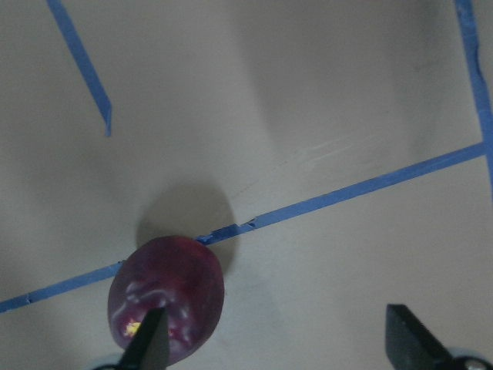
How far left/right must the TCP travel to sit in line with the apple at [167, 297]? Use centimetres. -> left by 6.0 cm
